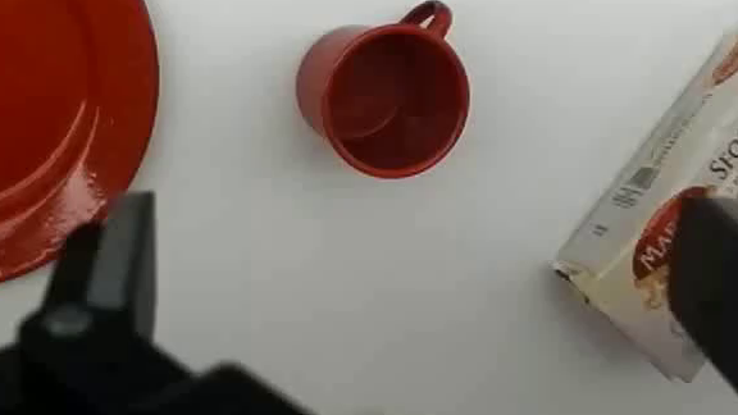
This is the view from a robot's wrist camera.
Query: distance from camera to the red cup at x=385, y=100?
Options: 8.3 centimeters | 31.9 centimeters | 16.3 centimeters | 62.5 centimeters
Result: 62.5 centimeters
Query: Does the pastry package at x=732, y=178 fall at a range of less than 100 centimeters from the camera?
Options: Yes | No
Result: Yes
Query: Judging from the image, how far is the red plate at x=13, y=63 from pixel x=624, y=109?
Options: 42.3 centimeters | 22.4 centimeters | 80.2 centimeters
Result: 42.3 centimeters
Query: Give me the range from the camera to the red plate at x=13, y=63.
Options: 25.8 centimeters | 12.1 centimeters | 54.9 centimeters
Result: 54.9 centimeters
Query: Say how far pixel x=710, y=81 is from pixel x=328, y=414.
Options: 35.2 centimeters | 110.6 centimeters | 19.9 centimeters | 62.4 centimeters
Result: 35.2 centimeters
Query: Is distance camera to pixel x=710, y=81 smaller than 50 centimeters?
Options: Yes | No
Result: No
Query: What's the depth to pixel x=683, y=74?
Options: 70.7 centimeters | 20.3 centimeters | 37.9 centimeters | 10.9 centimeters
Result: 70.7 centimeters
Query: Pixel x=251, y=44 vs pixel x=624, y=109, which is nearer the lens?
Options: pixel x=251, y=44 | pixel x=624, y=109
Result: pixel x=251, y=44
